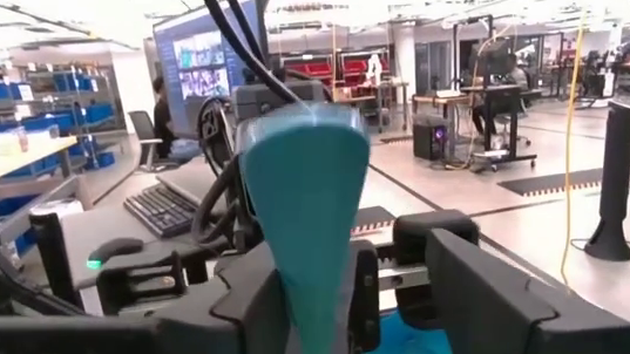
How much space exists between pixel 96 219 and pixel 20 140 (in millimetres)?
1436

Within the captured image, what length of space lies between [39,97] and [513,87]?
6044 mm

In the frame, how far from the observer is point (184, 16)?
1205 mm

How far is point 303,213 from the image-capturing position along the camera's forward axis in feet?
0.26

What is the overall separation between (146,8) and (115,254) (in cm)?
554.7

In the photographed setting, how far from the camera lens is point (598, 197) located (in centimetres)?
330.6

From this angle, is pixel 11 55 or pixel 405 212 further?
pixel 11 55

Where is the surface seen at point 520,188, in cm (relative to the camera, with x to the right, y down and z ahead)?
(207.2, 11.3, 377.5)

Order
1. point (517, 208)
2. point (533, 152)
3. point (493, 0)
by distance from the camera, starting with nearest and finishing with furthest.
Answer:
point (517, 208)
point (533, 152)
point (493, 0)

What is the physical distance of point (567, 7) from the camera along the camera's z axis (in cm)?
564.3

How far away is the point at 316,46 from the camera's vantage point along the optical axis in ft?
19.00

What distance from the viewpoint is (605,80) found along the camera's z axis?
5.75 meters

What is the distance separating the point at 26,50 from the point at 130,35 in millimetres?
1312

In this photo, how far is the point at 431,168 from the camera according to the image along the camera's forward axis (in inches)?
188.20

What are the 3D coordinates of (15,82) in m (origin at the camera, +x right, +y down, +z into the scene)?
(-3.832, -1.209, 4.967)

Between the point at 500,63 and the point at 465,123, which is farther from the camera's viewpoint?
the point at 465,123

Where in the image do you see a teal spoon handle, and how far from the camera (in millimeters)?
(300, 190), 78 millimeters

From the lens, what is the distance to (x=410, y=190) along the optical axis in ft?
13.20
